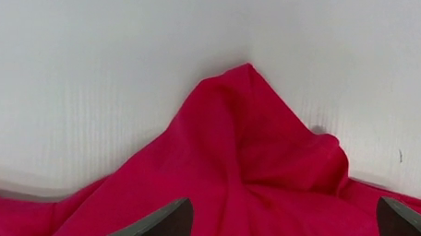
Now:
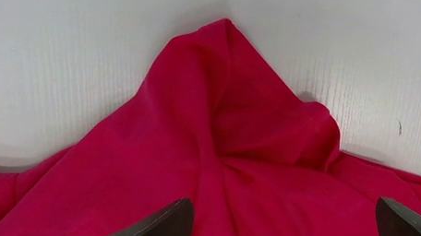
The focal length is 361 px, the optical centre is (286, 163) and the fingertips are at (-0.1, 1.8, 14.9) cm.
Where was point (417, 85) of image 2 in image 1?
[414, 118]
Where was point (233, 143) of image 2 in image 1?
[255, 171]
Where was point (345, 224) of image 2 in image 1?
out of view
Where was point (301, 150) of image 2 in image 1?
[315, 177]
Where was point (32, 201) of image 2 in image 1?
[70, 227]
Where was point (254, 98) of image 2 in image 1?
[272, 131]
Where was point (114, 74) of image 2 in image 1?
[148, 112]
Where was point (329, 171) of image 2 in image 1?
[340, 196]
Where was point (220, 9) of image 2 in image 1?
[242, 55]
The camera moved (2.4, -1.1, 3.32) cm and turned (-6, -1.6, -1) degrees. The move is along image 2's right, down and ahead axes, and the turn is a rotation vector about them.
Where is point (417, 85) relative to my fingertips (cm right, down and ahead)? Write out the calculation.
Same point in image 1: (414, 118)
Lens distortion: small
Without the rotation = (414, 118) rotated by (6, 1.6, 1) degrees = (429, 81)
Disparity in x = 429 − 417 = 12 px
Pixels from centre = 429 − 286 = 143 px
Depth = (focal length × move right − pixels from centre × move ahead) ÷ disparity = (361 × 2.4 − 143 × 3.32) ÷ 12 = (866.4 − 474.76) ÷ 12 = 391.64 ÷ 12 = 32.6 cm
Right of the camera = (x − centre x) × depth ÷ focal length = (417 − 286) × 32.6 ÷ 361 = 11.8 cm
Down from the camera = (y − centre y) × depth ÷ focal length = (85 − 163) × 32.6 ÷ 361 = -7.0 cm
From the fingertips = (right, down, depth) − fingertips = (11.8, -7.0, 32.6) − (-0.1, 1.8, 14.9) = (11.9, -8.8, 17.7) cm
Would closing now pinch that exact spot? no
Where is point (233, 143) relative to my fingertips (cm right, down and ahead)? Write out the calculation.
Same point in image 1: (255, 171)
Lens distortion: small
Without the rotation = (255, 171) rotated by (6, 1.6, 1) degrees = (265, 133)
Disparity in x = 265 − 233 = 32 px
Pixels from centre = 265 − 286 = -21 px
Depth = (focal length × move right − pixels from centre × move ahead) ÷ disparity = (361 × 2.4 − (-21) × 3.32) ÷ 32 = (866.4 − (-69.72)) ÷ 32 = 936.12 ÷ 32 = 29.3 cm
Right of the camera = (x − centre x) × depth ÷ focal length = (233 − 286) × 29.3 ÷ 361 = -4.3 cm
Down from the camera = (y − centre y) × depth ÷ focal length = (143 − 163) × 29.3 ÷ 361 = -1.6 cm
From the fingertips = (right, down, depth) − fingertips = (-4.3, -1.6, 29.3) − (-0.1, 1.8, 14.9) = (-4.2, -3.4, 14.4) cm
Would closing now pinch that exact spot? no
